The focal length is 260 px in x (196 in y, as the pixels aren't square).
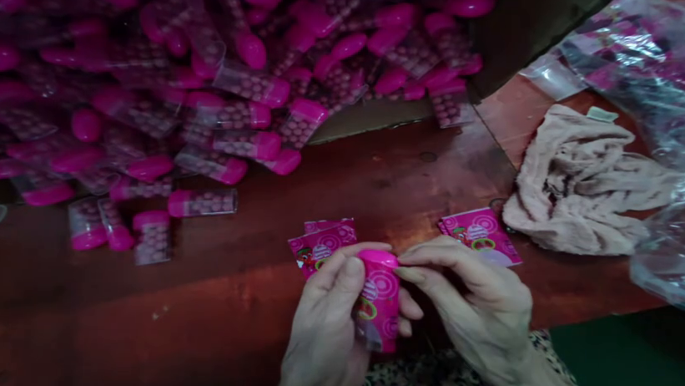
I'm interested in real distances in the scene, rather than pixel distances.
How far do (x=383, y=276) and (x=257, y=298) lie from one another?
0.150 metres

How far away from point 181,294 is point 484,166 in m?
0.352

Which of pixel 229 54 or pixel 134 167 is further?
pixel 134 167

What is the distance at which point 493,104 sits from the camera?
293 mm

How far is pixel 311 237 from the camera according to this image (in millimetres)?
273

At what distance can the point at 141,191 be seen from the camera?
11.02 inches

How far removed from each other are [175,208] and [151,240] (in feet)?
0.165

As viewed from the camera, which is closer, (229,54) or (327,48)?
(229,54)

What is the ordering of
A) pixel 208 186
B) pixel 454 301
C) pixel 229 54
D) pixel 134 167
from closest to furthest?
pixel 454 301, pixel 229 54, pixel 134 167, pixel 208 186

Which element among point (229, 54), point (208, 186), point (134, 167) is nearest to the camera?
point (229, 54)

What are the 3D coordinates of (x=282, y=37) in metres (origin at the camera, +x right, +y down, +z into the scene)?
(-0.062, -0.213, 0.242)

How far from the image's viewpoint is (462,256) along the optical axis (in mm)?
166

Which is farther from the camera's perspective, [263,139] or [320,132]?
[320,132]

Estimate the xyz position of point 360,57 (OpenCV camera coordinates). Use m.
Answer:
(0.020, -0.199, 0.269)

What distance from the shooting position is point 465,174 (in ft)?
0.925

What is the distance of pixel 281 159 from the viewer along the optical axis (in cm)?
27.6

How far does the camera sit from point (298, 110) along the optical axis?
0.255 metres

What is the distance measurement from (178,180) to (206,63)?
17.4 centimetres

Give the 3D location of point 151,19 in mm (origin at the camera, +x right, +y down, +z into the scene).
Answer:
(-162, -194, 190)

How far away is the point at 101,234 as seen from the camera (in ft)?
0.900

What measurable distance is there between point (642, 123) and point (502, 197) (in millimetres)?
155

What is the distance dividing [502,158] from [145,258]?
1.292 feet

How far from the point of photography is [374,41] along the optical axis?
0.224m
